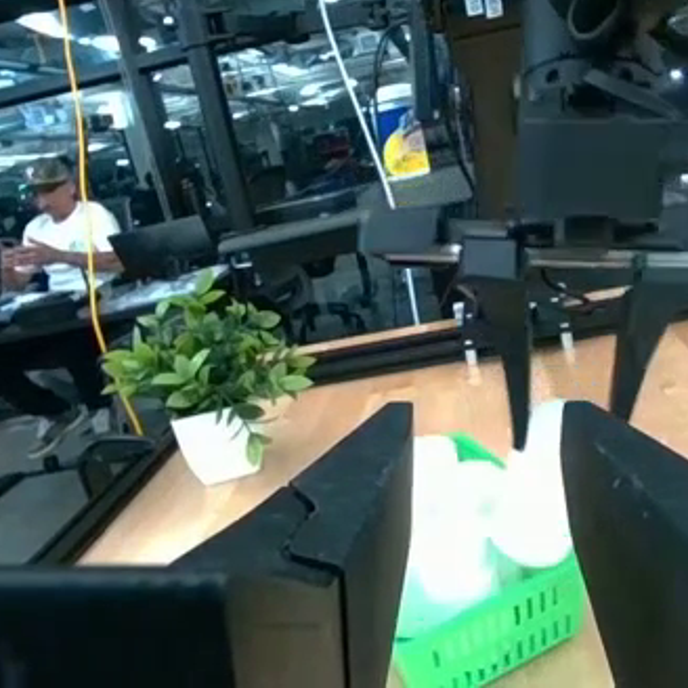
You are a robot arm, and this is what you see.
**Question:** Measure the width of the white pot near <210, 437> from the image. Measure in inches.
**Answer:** around 2.5in

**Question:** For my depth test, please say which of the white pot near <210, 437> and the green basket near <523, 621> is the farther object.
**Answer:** the white pot

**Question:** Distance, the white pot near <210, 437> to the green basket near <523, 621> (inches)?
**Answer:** around 13.9in

